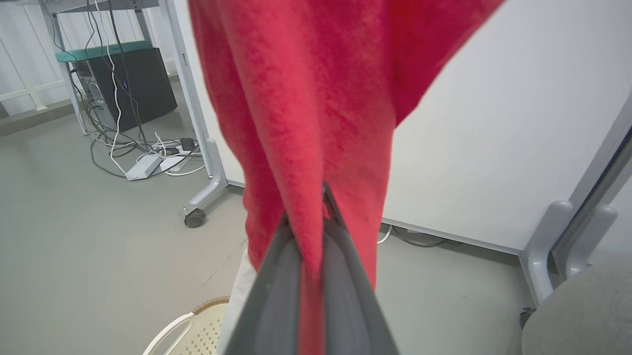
The surface at (103, 223) or the black box located at (133, 81): which one is farther away from the camera?
Answer: black box located at (133, 81)
What's the 3D distance the black box located at (133, 81) to the surface at (225, 213) (centimeters)? Number only.
Answer: 140.4
What's the distance to the surface at (572, 282) from the camera position (centimeters)? Number only.
Answer: 32.4
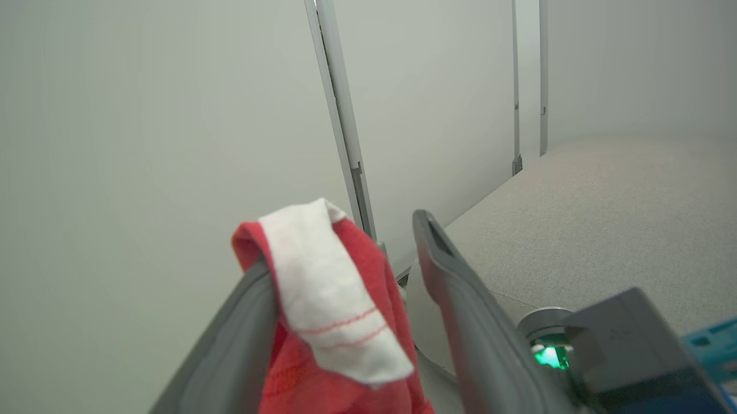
The surface at (625, 199) or the surface at (180, 81): which one is farther away from the camera?
Answer: surface at (625, 199)
What's the 3D distance the surface at (204, 29) to the surface at (511, 53) (centimeters)? Number only.
Answer: 132.4
What's the distance to the surface at (511, 53) from the camera position (centimeters)? Number only.
Answer: 130.3
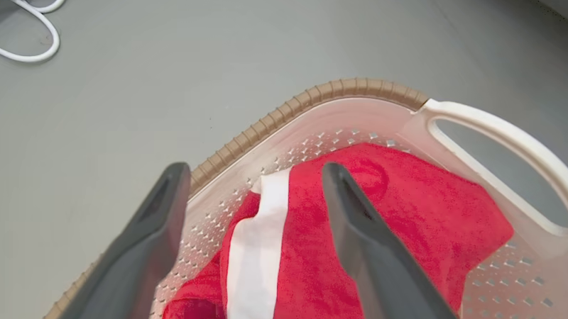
The surface at (376, 0) or the surface at (445, 221): which one is farther away from the camera?
Answer: surface at (376, 0)
What's the 3D distance the clothing located at (310, 288) to the basket located at (353, 88) (centimeters)? Number only.
Answer: 13.2
What's the distance to the surface at (236, 310) from the camera position (centimeters)? Number only.
Answer: 23.2
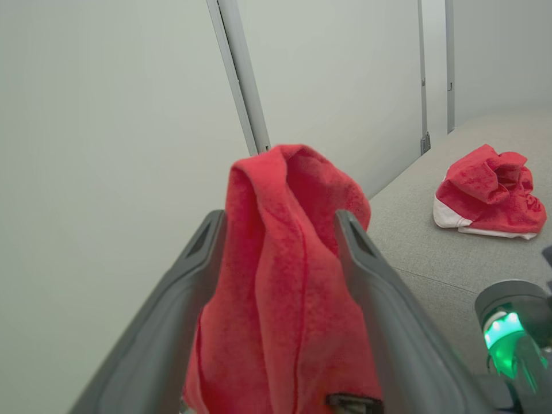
The surface at (57, 114) or the surface at (181, 173): which one is farther away from the camera?
Answer: surface at (181, 173)
What's the 3D distance the surface at (382, 134) to the surface at (118, 88) (centimeters)? Number only.
Answer: 98.1
What's the distance to the surface at (118, 88) from the camera position (centimeters)? Number only.
Answer: 48.0
